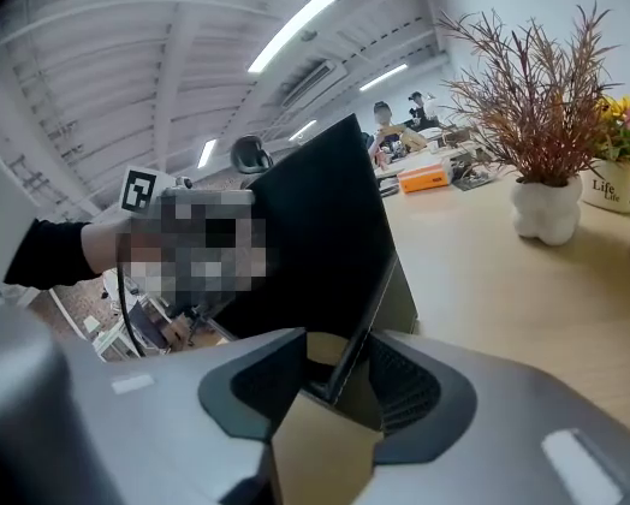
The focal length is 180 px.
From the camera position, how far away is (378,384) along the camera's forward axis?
84 millimetres

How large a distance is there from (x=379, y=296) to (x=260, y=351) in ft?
0.27

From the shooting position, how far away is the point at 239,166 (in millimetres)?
725

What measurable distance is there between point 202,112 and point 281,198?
414.4cm

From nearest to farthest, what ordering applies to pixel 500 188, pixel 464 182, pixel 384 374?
1. pixel 384 374
2. pixel 500 188
3. pixel 464 182

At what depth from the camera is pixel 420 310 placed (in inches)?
7.27

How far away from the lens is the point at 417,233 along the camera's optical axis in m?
0.32

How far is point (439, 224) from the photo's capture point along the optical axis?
11.95 inches

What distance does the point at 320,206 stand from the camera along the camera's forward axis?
170 millimetres

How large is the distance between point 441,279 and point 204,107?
4.23 metres

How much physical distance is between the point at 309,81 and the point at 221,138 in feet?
8.56

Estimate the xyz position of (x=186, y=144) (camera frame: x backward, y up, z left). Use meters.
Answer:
(-3.326, 2.353, 2.986)

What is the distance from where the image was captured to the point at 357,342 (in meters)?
0.10

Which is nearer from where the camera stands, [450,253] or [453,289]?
[453,289]

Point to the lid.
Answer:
[319,239]

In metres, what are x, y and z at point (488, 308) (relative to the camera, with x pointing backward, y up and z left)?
(-0.131, -0.061, -0.174)

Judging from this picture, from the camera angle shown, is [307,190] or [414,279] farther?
[414,279]

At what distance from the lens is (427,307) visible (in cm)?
18.2
